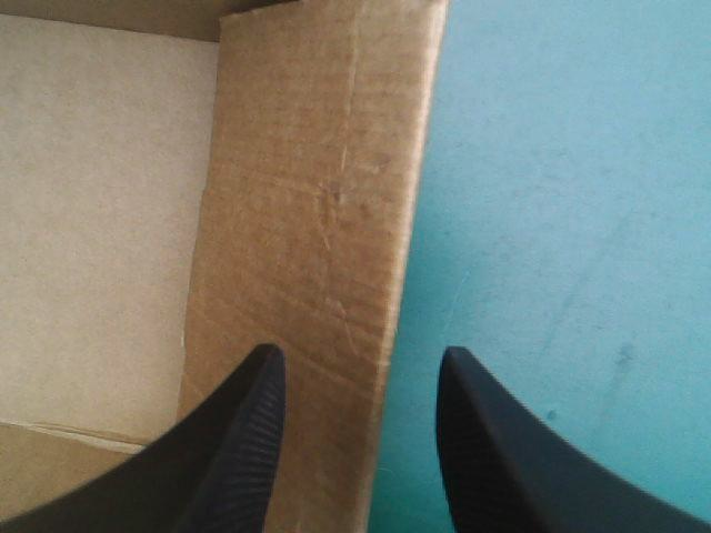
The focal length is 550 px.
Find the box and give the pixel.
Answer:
[321,167]

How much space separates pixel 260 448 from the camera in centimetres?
9.7

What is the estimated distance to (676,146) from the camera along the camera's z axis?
0.213 meters

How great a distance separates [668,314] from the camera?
0.721 feet

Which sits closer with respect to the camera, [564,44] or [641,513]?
[641,513]

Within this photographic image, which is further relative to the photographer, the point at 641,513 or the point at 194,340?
the point at 194,340

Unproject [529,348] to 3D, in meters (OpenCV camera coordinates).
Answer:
(0.071, 0.044, 0.225)

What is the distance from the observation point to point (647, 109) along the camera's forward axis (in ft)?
0.698

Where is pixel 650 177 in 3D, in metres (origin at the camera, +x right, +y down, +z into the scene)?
(0.115, -0.025, 0.215)

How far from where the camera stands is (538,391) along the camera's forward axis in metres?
0.226

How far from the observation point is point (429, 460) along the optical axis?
0.762ft

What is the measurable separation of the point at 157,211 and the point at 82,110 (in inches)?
1.94

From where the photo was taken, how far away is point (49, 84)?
0.220m

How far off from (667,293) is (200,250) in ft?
0.604

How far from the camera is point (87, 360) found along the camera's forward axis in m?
0.230

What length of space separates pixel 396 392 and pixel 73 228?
5.84 inches

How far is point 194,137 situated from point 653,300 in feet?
0.634
